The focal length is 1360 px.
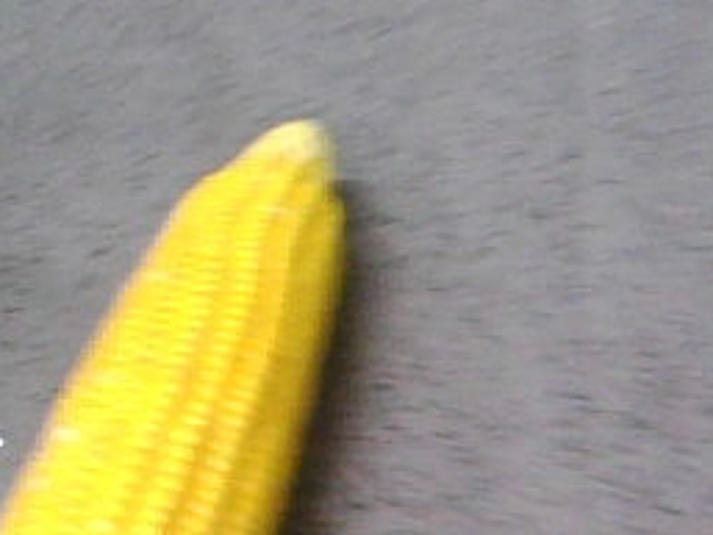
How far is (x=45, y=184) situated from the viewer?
1.359 feet

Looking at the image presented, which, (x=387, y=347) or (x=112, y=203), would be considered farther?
(x=112, y=203)

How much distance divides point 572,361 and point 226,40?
7.20 inches

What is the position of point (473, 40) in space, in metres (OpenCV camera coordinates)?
(0.038, -0.073, 0.448)

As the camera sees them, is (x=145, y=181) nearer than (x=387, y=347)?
No

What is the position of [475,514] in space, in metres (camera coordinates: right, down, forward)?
(0.027, 0.056, 0.307)

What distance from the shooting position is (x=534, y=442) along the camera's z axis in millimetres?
320

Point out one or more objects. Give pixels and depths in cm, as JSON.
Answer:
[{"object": "corn", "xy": [165, 494], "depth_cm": 26.5}]

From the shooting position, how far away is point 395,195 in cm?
39.4

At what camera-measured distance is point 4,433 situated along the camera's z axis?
34.2 centimetres

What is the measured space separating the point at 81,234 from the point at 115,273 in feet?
0.067

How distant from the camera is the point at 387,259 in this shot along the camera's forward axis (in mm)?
374

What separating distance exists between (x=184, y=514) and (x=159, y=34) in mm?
239

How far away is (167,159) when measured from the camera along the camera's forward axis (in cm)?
41.7

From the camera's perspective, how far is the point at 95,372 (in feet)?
0.962

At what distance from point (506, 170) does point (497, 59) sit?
0.182 feet

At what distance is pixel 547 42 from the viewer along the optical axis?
17.44 inches

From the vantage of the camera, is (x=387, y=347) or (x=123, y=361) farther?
(x=387, y=347)
